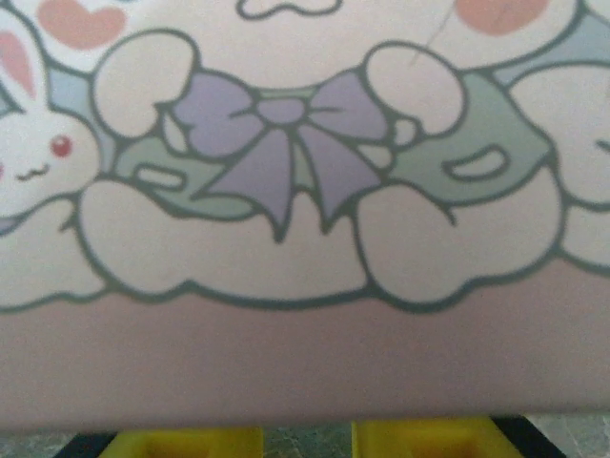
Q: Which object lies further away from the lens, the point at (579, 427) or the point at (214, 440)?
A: the point at (579, 427)
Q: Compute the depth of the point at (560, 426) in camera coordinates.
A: 9.5 cm
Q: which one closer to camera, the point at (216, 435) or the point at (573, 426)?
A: the point at (216, 435)
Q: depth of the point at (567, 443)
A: 9.5 cm
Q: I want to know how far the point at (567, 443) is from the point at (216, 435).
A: 9.2 cm
